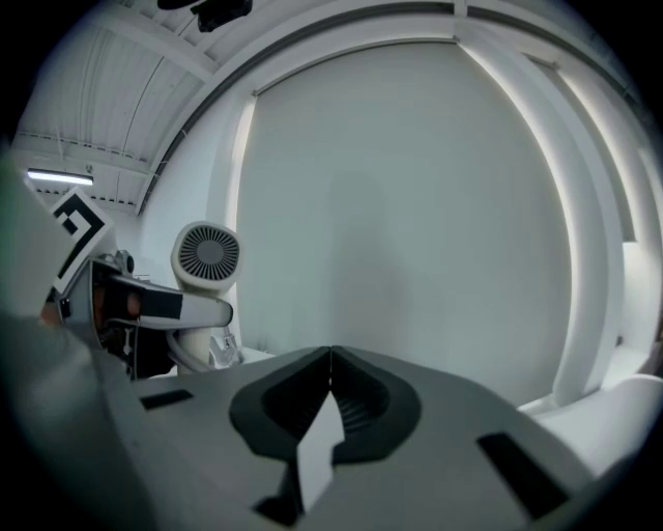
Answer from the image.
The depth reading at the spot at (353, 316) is 50.3cm.
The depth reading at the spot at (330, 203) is 54.1cm.
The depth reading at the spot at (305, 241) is 57.1cm.
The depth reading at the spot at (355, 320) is 50.0cm.
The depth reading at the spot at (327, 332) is 53.2cm.
